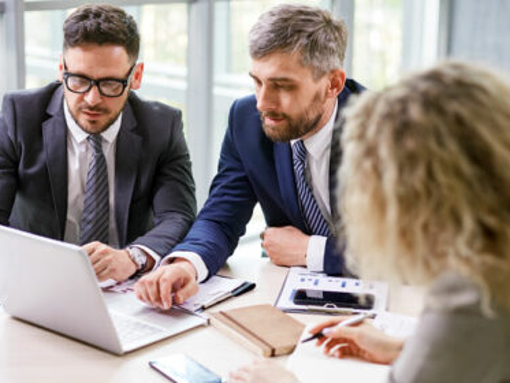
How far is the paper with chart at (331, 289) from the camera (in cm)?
217.0
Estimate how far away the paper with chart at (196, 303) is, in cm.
215.8
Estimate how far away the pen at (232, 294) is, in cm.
215.0
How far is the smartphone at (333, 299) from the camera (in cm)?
209.0
